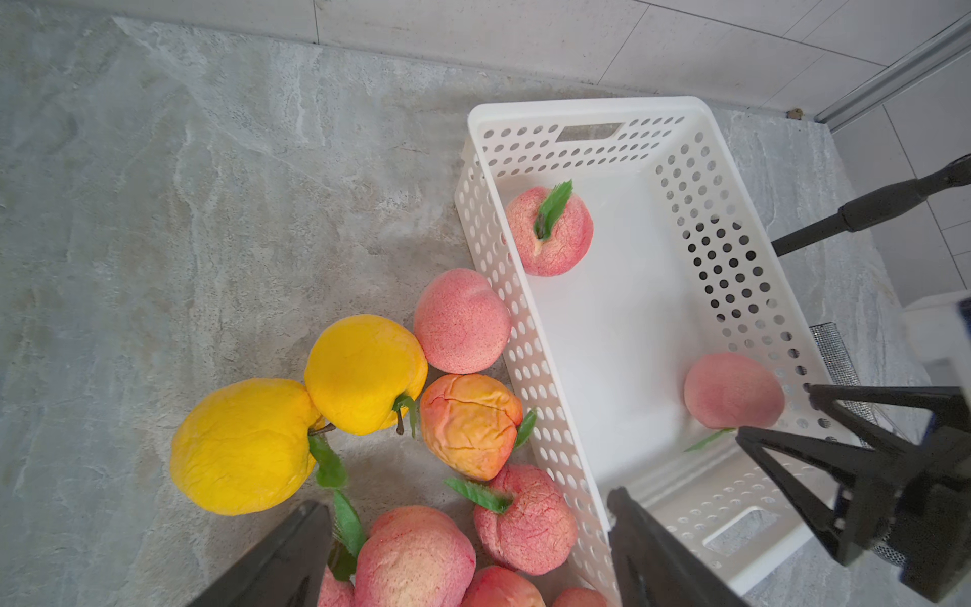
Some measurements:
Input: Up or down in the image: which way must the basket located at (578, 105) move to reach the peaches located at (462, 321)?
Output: down
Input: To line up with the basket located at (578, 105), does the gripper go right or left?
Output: right
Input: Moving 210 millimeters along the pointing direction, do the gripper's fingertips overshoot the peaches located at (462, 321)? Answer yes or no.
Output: yes
